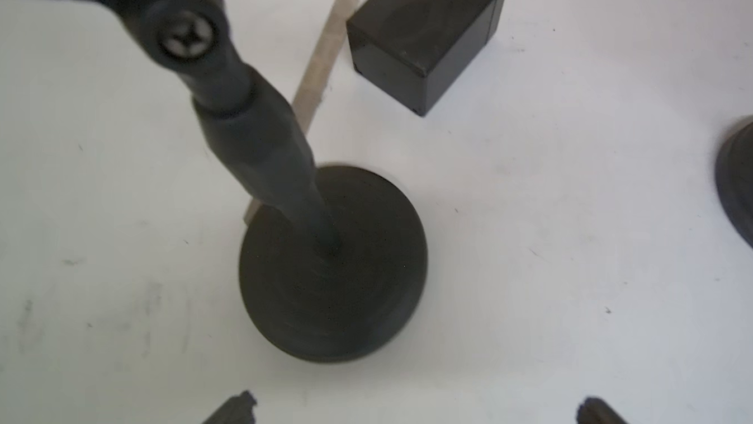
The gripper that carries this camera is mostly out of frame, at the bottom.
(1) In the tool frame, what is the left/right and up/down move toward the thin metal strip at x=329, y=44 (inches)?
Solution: 2.8 to the left / 2.4 up
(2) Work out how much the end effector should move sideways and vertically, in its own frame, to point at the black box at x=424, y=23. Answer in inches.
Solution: 0.2 to the right / 3.0 up
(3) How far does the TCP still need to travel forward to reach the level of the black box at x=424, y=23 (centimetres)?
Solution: 21.5
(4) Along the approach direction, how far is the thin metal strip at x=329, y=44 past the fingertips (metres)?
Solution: 0.261
